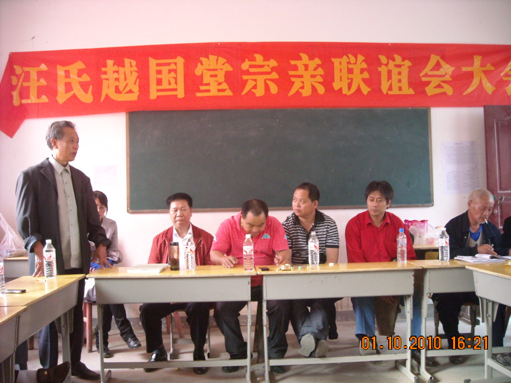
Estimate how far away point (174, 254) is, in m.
3.369
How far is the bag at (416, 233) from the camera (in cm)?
476.0
